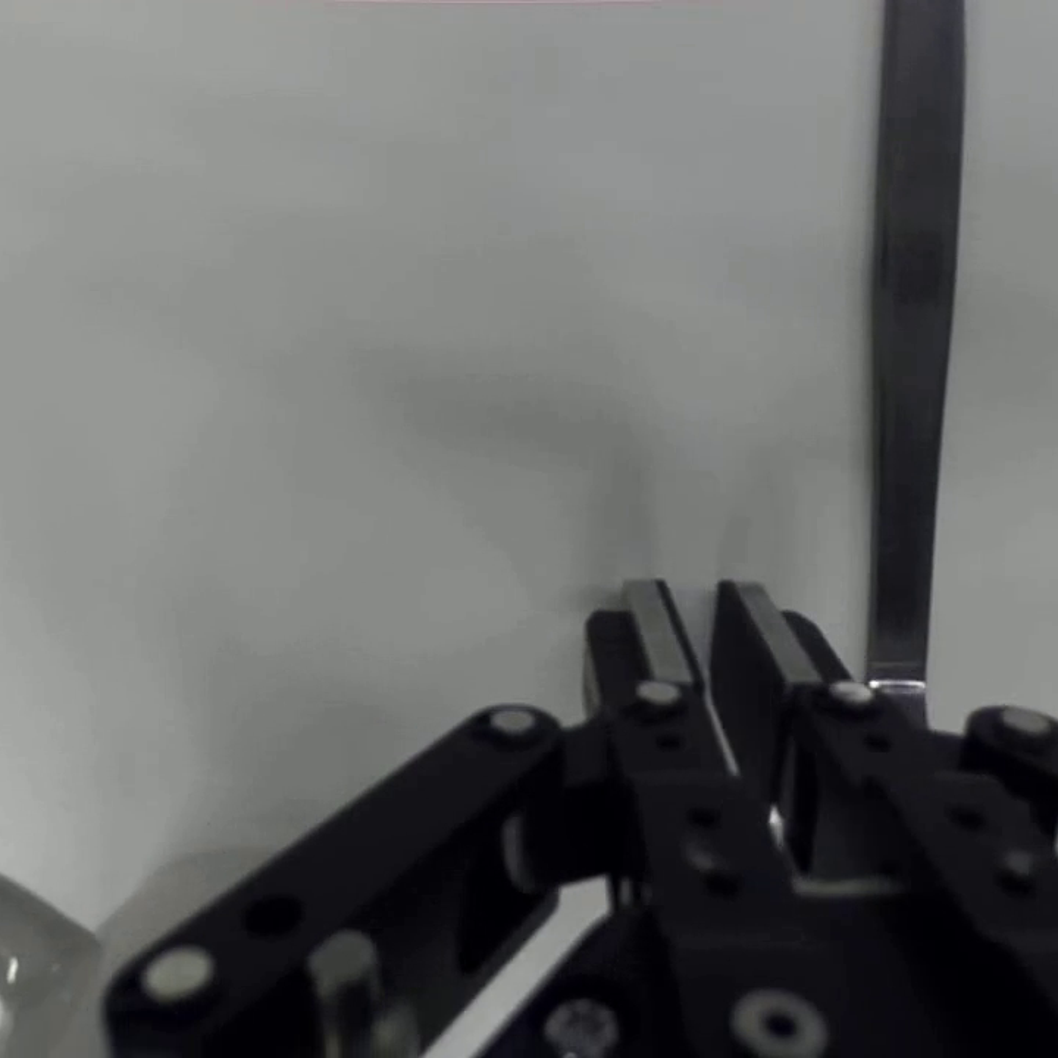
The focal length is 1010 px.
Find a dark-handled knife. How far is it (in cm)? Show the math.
Location: (914, 293)
Edges: (870, 344), (950, 347)
Span in pixels = sqrt((950 - 870)**2 + (347 - 344)**2) = 80 px
Physical span ~ 1.2 cm
Distance from the camera = focal length * physical span / span in pixels = 1010 * 1.2 / 80 = 15.2 cm
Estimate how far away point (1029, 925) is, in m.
0.080
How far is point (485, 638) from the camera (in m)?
0.173
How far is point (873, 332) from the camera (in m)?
0.157
